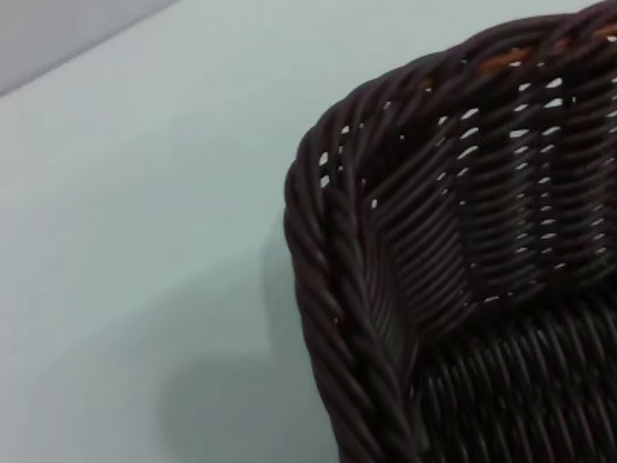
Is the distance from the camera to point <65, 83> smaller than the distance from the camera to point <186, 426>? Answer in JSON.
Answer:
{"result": false}
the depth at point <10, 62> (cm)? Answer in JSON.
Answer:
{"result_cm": 37.6}
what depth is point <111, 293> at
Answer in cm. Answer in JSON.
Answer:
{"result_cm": 34.4}
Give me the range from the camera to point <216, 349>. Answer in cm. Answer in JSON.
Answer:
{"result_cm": 32.9}
